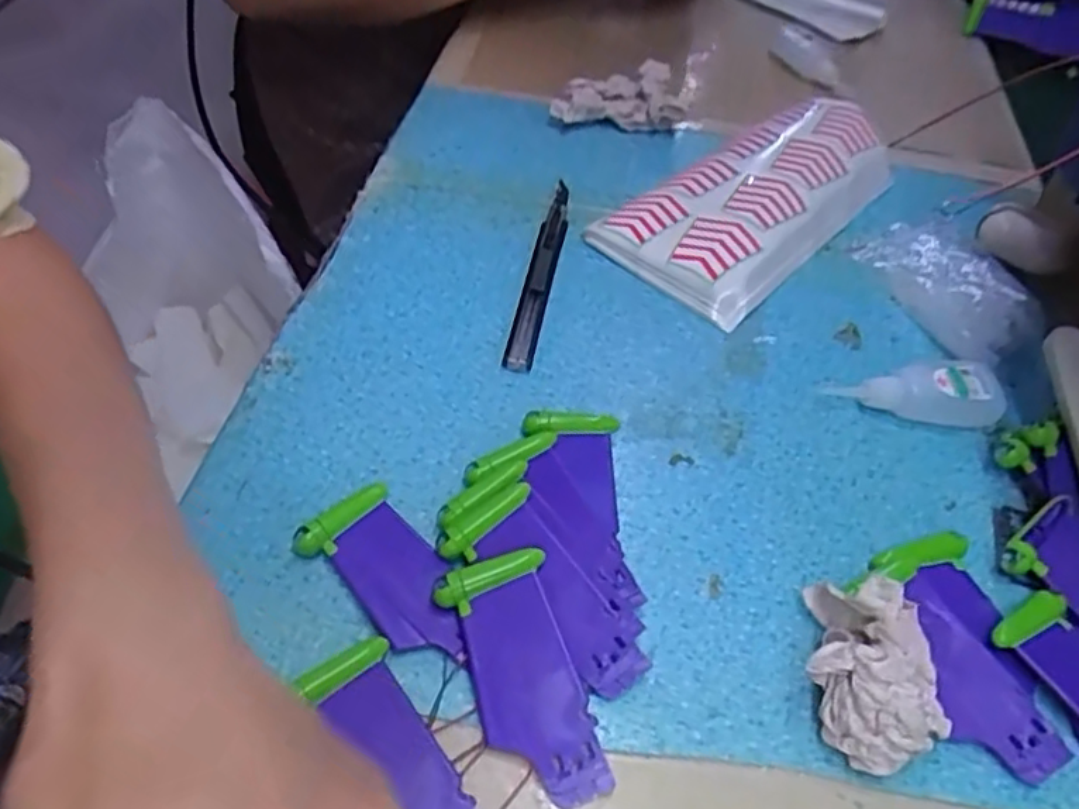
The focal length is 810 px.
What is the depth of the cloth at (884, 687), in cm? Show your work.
Opposite edges: (826, 582), (881, 776)
Real size across the view ~ 7.4 cm
Size in the image = sqrt((881 - 826)**2 + (776 - 582)**2) = 202 px
Distance from the camera = focal length * real size / size in the image = 810 * 7.4 / 202 = 29.7 cm
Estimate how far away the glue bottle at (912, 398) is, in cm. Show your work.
Opposite edges: (819, 392), (1004, 392)
Real size across the view ~ 9.4 cm
Size in the image = 1004 - 819 = 185 px
Distance from the camera = focal length * real size / size in the image = 810 * 9.4 / 185 = 41.2 cm
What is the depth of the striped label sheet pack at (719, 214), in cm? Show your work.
Opposite edges: (615, 262), (863, 111)
Real size across the view ~ 18.2 cm
Size in the image = sqrt((863 - 615)**2 + (262 - 111)**2) = 290 px
Distance from the camera = focal length * real size / size in the image = 810 * 18.2 / 290 = 50.8 cm
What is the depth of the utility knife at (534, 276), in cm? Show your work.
Opposite edges: (563, 181), (514, 371)
Real size across the view ~ 11.2 cm
Size in the image = sqrt((563 - 514)**2 + (371 - 181)**2) = 196 px
Distance from the camera = focal length * real size / size in the image = 810 * 11.2 / 196 = 46.3 cm
